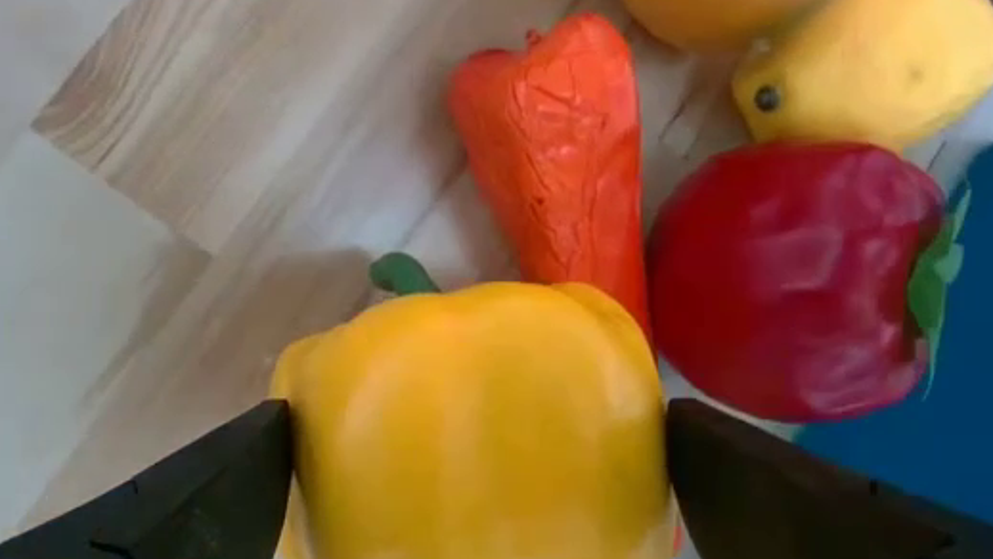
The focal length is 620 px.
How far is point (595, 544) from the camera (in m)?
0.094
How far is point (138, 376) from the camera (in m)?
0.136
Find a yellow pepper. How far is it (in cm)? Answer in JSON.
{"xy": [479, 538], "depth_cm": 9.1}
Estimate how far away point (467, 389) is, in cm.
9.2
